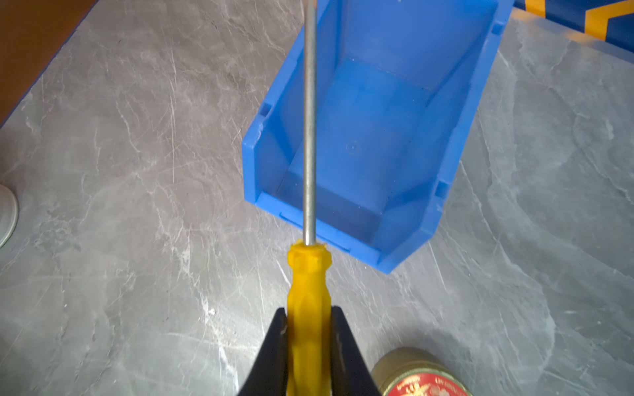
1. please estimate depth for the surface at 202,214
around 11.1 in
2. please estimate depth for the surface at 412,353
around 9.0 in
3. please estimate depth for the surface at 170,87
around 12.6 in
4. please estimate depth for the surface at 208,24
around 13.2 in
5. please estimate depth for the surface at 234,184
around 11.3 in
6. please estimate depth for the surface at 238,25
around 13.1 in
